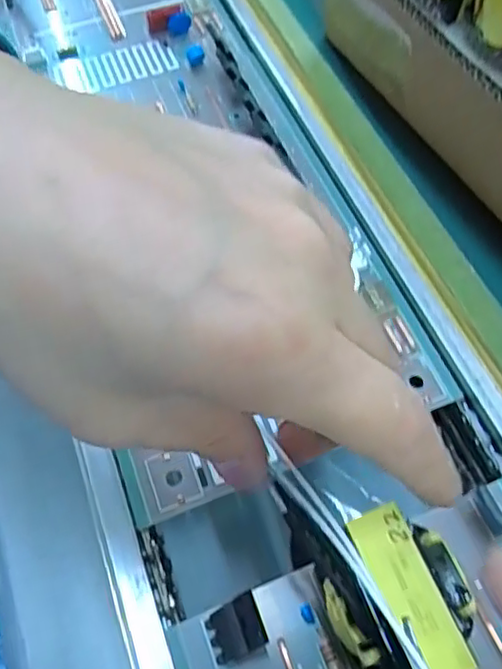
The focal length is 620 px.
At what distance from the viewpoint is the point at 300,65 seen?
326mm

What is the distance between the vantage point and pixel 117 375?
120 millimetres

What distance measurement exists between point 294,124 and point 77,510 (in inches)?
8.55

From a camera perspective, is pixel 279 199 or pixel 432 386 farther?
pixel 432 386

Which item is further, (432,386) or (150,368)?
(432,386)

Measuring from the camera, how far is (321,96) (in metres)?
0.32

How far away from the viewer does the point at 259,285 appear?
114 mm

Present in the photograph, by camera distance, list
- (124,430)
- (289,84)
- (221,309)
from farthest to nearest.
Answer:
(289,84) > (124,430) > (221,309)

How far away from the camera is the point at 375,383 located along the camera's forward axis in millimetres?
127

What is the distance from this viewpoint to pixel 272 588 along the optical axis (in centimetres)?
21.6

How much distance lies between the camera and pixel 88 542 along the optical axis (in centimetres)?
25.2

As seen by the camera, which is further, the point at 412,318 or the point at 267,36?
the point at 267,36

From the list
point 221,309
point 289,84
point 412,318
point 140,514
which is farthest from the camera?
point 289,84

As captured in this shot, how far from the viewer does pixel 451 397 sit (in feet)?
0.81

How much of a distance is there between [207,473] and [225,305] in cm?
13.4

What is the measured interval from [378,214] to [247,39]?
0.15 metres

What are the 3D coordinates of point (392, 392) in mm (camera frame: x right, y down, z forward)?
(29, 12, 130)

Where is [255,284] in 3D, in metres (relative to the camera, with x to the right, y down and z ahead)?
(0.001, -0.009, 0.114)

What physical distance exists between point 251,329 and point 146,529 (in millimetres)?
139

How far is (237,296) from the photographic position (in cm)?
11.2

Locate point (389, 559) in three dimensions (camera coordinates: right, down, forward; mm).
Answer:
(37, 61, 171)
